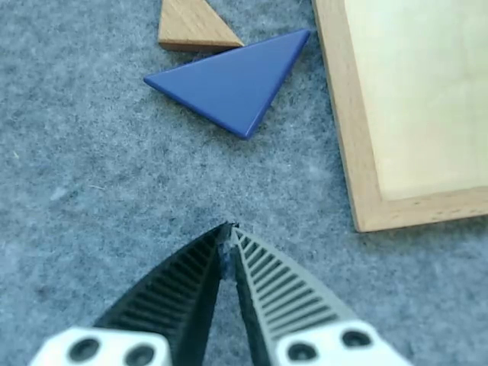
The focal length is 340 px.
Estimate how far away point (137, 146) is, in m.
0.139
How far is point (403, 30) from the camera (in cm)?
12.7
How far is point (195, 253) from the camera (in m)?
0.112
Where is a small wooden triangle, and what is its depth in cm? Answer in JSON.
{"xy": [194, 23], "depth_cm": 13.2}
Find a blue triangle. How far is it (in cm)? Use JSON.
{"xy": [232, 80], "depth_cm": 12.7}
